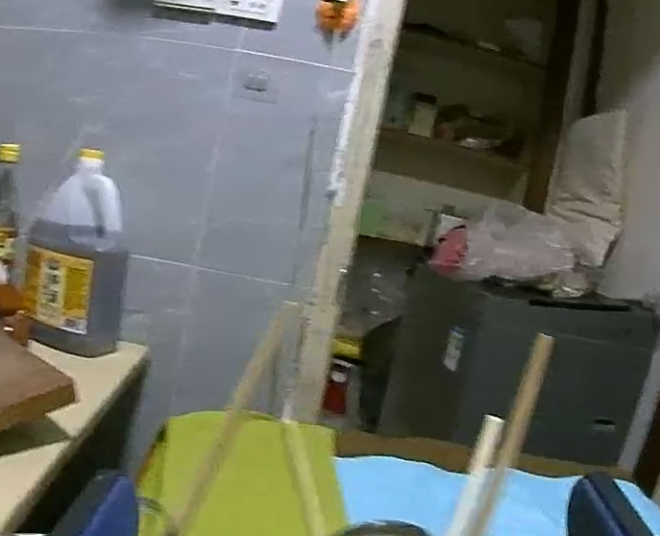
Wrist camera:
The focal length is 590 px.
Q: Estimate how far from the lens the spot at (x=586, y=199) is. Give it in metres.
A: 1.681
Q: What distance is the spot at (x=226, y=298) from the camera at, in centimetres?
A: 79.1
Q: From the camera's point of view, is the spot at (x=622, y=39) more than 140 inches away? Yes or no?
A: No
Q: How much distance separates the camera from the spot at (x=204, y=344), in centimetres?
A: 79.5
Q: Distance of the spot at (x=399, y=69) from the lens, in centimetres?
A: 205.6
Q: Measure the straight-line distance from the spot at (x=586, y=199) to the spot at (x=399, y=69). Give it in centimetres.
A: 82.4
